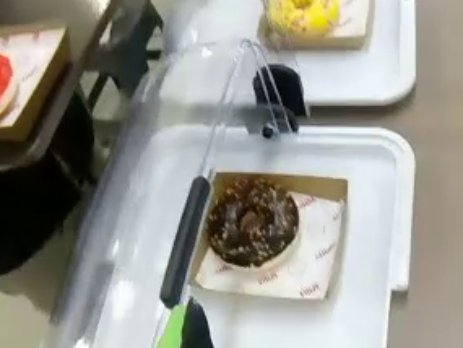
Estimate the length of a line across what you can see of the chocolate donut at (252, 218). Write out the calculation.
Real span ≈ 8.9 cm
Edge pixels: (232, 264), (272, 184)
Span in pixels = √((272 − 232)² + (264 − 184)²) = 89 px
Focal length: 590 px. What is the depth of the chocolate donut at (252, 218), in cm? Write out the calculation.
Depth = focal length × real span / span in pixels = 590 × 8.9 / 89 = 59.0 cm
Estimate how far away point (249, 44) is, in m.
0.575
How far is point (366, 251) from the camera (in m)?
0.553
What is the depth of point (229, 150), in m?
0.635
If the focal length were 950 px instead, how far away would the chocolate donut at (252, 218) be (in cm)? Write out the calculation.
Depth = focal length × real span / span in pixels = 950 × 8.9 / 89 = 95.0 cm
